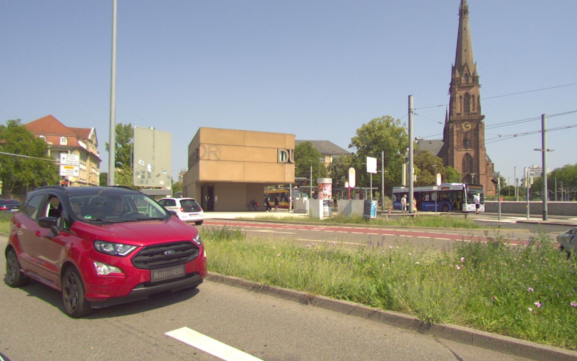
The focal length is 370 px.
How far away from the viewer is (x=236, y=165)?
1366 inches

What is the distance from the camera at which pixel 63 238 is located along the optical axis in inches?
193

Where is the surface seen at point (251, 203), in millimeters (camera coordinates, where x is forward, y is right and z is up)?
(38428, -3793, -2345)

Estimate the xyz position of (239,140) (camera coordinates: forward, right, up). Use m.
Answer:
(34.91, -4.61, 3.61)

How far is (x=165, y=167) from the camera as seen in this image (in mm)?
11162

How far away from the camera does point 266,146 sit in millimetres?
35771

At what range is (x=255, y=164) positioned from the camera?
35.3 m

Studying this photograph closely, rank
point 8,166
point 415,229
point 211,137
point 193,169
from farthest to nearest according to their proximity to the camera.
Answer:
point 8,166 → point 193,169 → point 211,137 → point 415,229

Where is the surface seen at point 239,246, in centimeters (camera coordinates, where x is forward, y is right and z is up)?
(881, -116, -152)

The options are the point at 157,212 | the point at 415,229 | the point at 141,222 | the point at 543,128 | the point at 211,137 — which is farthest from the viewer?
the point at 211,137

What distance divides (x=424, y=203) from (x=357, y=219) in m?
23.4

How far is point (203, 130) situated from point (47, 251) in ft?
97.3

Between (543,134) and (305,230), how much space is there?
19.3 metres

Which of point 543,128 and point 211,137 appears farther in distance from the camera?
point 211,137

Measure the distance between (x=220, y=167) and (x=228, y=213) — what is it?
4898 millimetres

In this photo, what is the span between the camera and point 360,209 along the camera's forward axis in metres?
20.1

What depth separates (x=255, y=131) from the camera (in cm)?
3552

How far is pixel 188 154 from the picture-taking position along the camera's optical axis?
44.2 m

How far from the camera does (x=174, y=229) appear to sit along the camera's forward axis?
5.28 metres

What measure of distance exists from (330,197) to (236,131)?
12.2m

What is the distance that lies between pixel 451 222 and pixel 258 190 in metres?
25.0

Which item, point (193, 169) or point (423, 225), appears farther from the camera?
point (193, 169)

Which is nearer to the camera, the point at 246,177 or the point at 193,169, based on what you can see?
the point at 246,177
